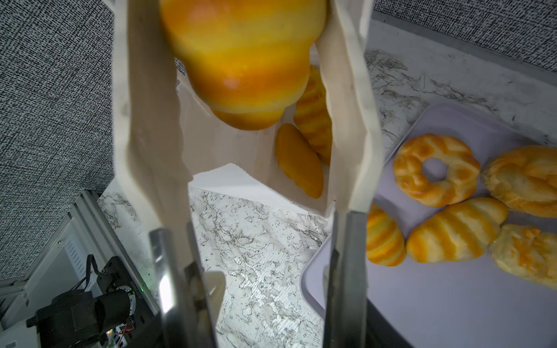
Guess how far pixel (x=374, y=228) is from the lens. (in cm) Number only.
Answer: 27.5
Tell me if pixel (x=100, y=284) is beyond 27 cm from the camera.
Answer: Yes
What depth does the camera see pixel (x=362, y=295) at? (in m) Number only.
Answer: 0.063
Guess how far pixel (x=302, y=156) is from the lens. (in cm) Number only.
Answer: 32.3
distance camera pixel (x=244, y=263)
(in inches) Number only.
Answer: 14.5
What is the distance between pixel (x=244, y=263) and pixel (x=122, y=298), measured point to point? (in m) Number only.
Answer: 0.263
